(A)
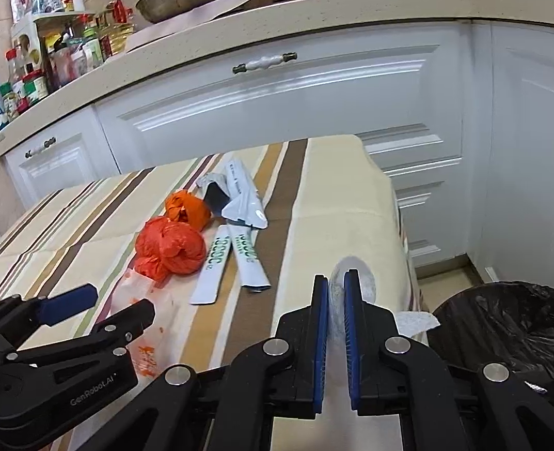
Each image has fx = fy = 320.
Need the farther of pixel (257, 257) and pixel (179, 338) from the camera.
pixel (257, 257)
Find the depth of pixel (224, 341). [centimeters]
approximately 19.7 centimetres
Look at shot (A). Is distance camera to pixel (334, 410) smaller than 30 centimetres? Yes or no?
yes
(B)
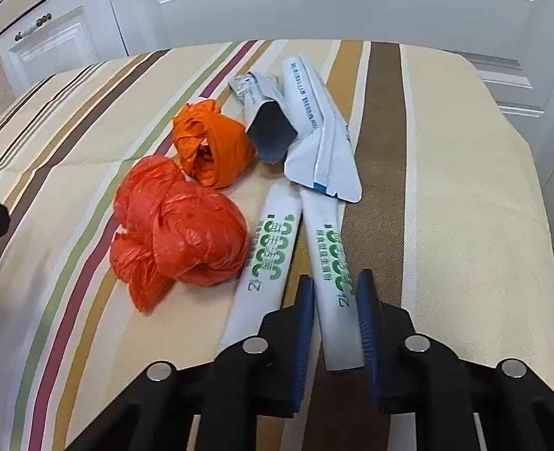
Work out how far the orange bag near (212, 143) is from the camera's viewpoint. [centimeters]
approximately 15.0 centimetres
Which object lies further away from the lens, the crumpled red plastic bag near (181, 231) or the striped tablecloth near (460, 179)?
the striped tablecloth
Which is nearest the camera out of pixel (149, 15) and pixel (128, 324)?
pixel (128, 324)
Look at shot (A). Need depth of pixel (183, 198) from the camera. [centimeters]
approximately 29.8 centimetres
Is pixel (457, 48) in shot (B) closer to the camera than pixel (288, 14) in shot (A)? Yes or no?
yes
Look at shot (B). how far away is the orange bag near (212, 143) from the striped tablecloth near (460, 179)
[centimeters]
approximately 13.3 centimetres
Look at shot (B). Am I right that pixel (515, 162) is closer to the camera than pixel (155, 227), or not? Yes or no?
no
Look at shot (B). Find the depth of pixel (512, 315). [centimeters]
approximately 10.3 centimetres
